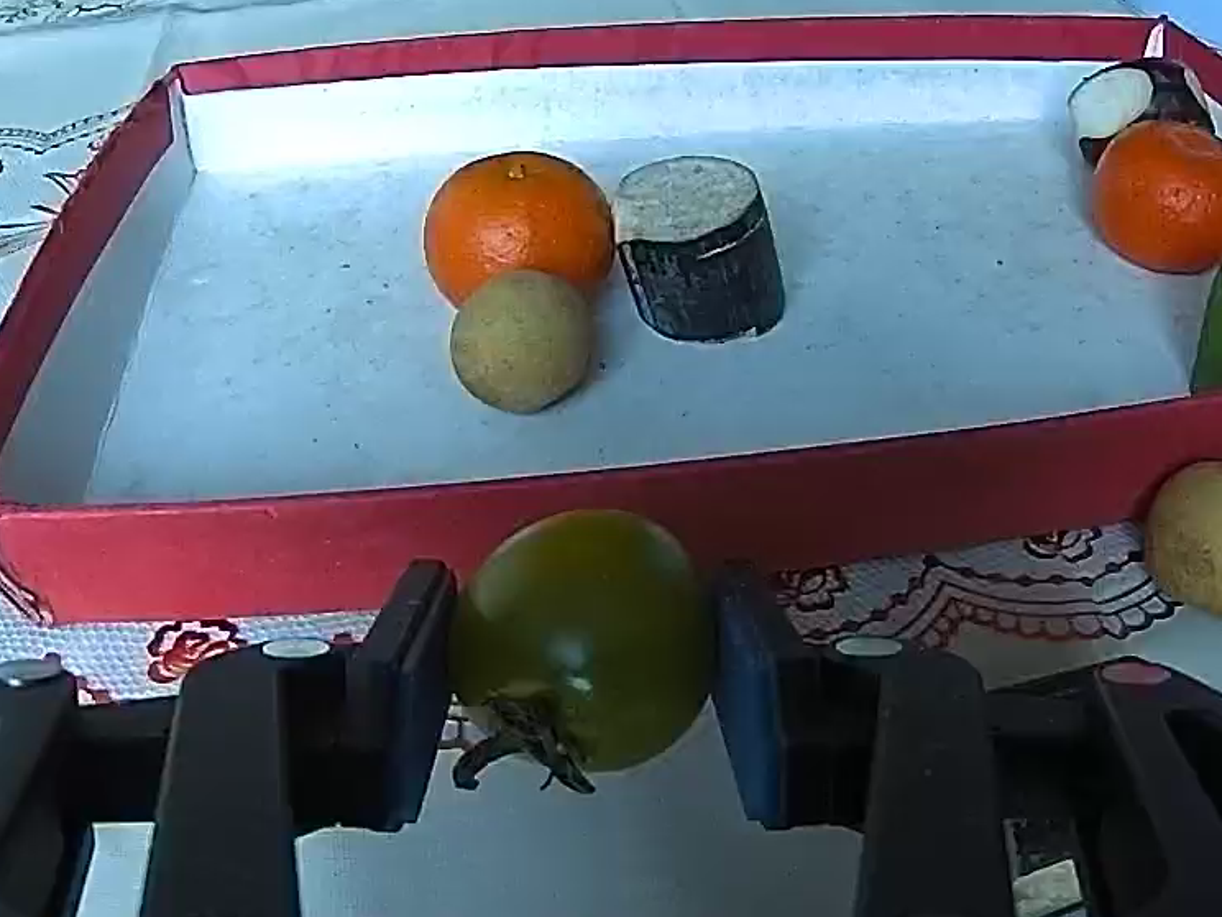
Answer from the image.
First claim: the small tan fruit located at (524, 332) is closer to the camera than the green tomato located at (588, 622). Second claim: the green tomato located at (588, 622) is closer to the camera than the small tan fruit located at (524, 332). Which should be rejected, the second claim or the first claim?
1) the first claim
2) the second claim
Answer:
1
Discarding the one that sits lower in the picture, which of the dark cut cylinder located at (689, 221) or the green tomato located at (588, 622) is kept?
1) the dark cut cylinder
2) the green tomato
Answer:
1
